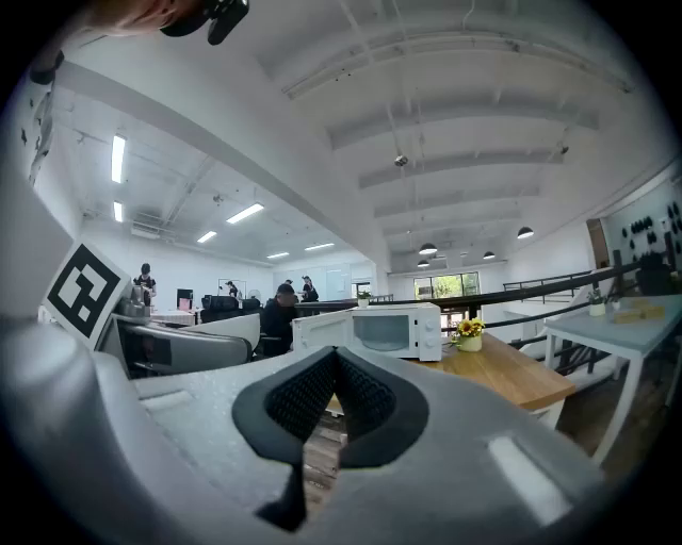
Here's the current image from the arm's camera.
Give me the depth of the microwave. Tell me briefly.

Somewhere near 0.97 meters.

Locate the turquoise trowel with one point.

I can't tell, because I don't see any turquoise trowel.

